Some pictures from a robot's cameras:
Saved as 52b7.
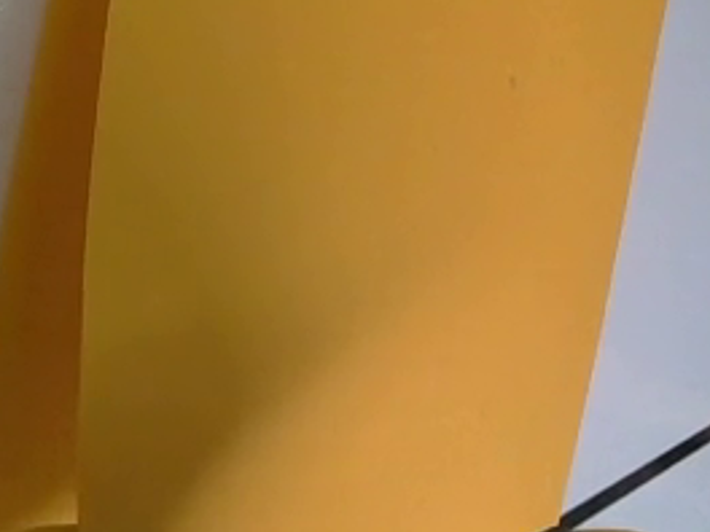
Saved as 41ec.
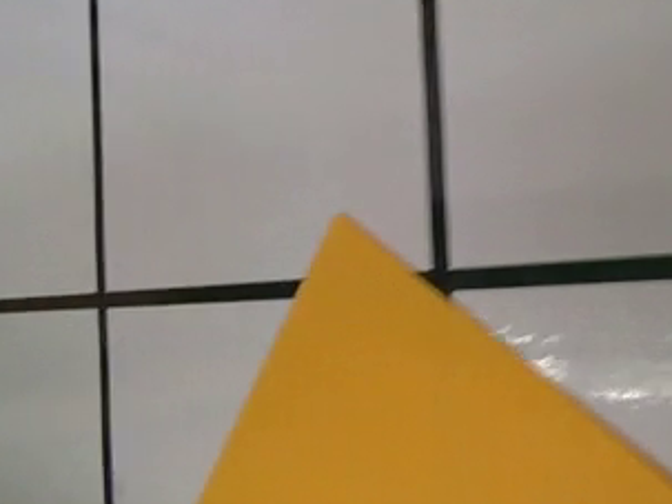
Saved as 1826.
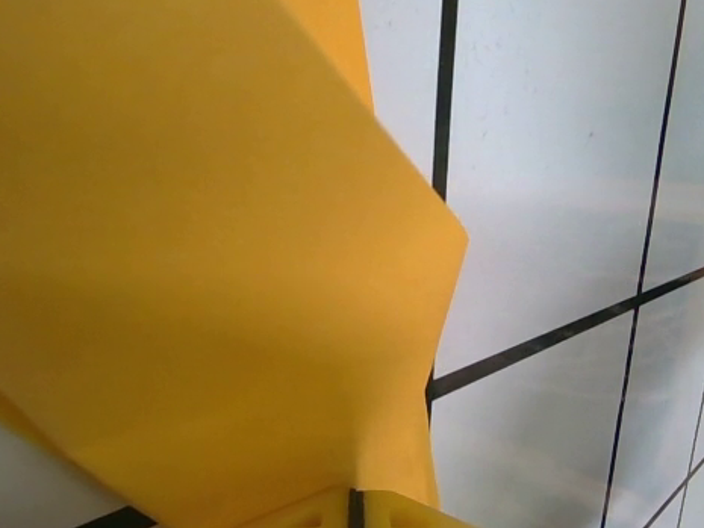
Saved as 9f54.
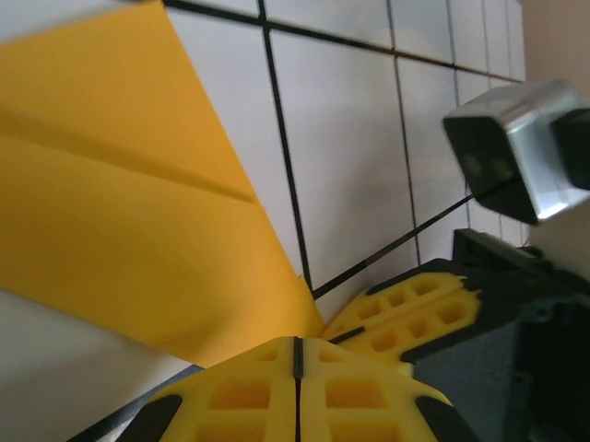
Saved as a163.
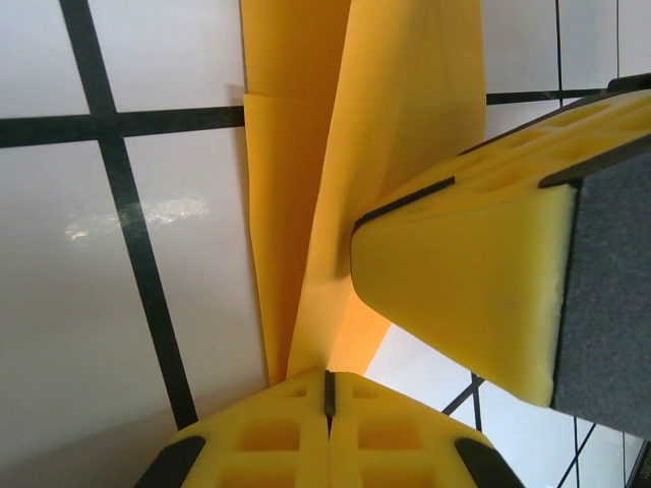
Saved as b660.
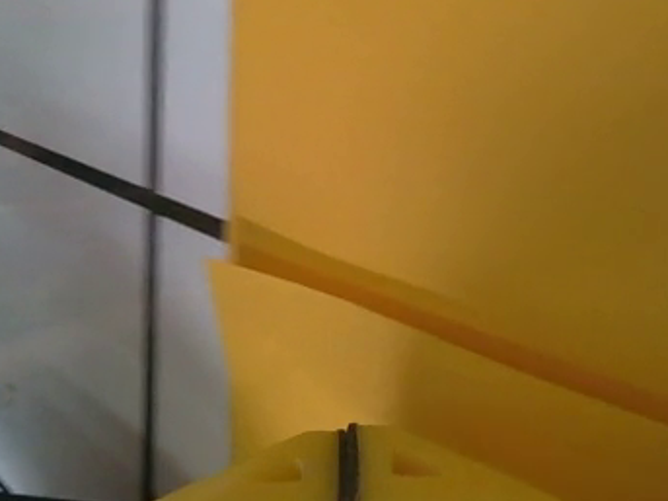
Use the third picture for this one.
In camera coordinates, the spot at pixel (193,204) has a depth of 64 mm.
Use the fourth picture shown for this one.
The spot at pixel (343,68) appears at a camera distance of 160 mm.
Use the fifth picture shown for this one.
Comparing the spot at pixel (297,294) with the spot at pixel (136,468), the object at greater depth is the spot at pixel (297,294).
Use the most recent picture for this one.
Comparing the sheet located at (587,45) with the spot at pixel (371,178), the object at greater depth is the spot at pixel (371,178).
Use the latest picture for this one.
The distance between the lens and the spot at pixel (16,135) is 176 mm.
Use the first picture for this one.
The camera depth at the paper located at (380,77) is 118 mm.
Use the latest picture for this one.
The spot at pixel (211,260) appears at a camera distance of 135 mm.
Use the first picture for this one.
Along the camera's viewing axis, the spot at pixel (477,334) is 142 mm out.
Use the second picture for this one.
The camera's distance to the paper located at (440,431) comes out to 155 mm.
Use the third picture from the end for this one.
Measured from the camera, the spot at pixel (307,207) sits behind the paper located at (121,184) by 54 mm.
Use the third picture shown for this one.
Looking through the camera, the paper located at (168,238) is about 62 mm away.
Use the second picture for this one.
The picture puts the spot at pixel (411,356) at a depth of 160 mm.
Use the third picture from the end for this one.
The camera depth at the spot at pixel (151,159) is 93 mm.
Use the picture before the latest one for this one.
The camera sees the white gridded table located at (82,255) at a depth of 63 mm.
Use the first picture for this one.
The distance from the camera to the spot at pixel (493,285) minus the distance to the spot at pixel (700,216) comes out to -39 mm.
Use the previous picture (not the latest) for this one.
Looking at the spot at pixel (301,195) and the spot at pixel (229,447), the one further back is the spot at pixel (301,195).
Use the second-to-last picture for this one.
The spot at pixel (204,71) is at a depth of 74 mm.
